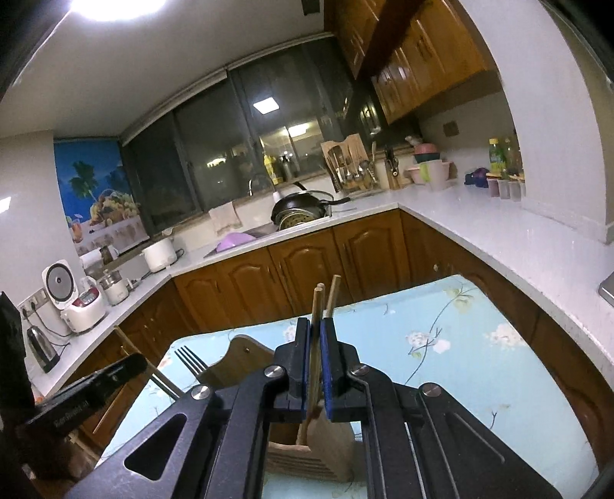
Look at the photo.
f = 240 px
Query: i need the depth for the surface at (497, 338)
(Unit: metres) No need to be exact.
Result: Maybe 0.27 m.
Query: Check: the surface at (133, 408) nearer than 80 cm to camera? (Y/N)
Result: Y.
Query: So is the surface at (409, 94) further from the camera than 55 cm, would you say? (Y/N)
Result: Y.
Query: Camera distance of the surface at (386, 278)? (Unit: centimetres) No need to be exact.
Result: Estimated at 126 cm.
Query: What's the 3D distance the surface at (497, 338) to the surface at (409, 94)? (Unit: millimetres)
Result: Estimated: 1238 mm.
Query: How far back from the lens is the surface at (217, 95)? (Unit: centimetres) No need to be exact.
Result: About 152 cm.
